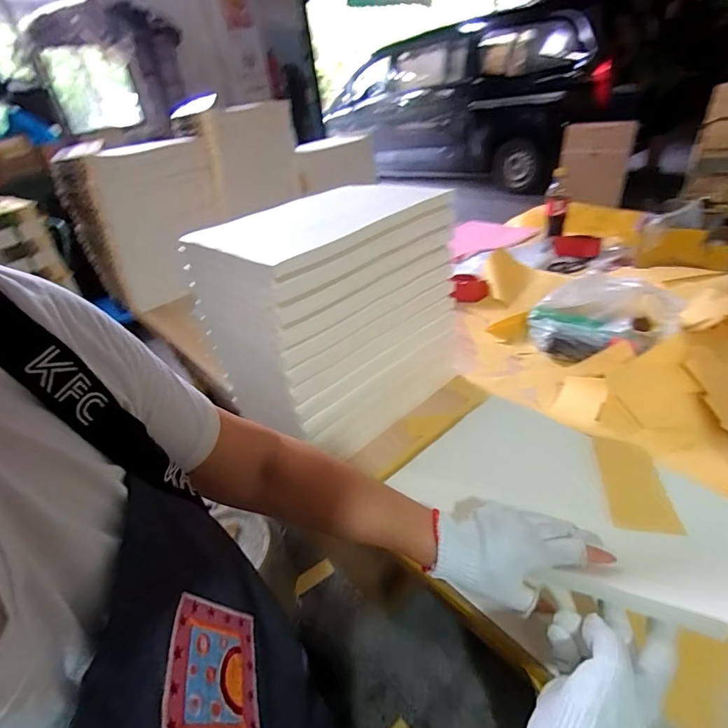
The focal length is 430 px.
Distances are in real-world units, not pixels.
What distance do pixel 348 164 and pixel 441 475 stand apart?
165.9cm

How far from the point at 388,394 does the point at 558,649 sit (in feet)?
1.563

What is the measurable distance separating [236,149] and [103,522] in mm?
1876

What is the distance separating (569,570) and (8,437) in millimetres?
433

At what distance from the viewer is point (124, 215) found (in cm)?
126.7

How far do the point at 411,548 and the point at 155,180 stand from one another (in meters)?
1.402

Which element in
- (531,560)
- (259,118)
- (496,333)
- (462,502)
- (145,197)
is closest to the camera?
(531,560)

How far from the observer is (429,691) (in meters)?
1.129

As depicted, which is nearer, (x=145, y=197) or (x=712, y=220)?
(x=712, y=220)

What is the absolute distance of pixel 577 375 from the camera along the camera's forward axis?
2.644ft

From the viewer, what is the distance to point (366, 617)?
131.6 cm

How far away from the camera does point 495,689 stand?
3.578ft

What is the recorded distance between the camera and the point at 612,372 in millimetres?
752

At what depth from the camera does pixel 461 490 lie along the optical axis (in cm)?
56.8

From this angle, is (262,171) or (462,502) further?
(262,171)

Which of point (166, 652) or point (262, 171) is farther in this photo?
point (262, 171)

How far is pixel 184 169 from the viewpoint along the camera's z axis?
147.7 cm

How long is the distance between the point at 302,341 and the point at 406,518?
29.2 centimetres

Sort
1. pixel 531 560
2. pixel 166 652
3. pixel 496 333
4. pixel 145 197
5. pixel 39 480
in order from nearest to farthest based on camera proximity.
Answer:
pixel 39 480
pixel 166 652
pixel 531 560
pixel 496 333
pixel 145 197

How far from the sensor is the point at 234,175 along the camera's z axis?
1.818 meters

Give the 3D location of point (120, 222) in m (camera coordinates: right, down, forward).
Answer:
(-0.713, -0.413, 1.270)

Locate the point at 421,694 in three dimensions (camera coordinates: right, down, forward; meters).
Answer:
(0.150, 0.860, 1.128)

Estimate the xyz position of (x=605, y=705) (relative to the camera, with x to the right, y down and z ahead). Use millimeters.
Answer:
(161, 228, 289)
